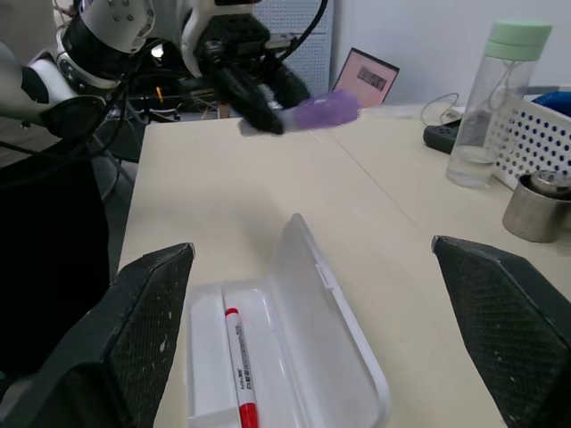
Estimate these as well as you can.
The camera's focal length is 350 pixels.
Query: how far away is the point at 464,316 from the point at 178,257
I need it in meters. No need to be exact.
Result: approximately 0.07 meters
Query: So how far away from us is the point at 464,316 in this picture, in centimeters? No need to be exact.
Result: approximately 9 centimeters
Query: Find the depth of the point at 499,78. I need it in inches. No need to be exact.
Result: approximately 19 inches
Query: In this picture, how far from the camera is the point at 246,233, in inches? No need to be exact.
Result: approximately 18 inches
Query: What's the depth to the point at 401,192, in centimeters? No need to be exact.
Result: approximately 56 centimeters
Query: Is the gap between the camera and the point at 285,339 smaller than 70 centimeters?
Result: yes
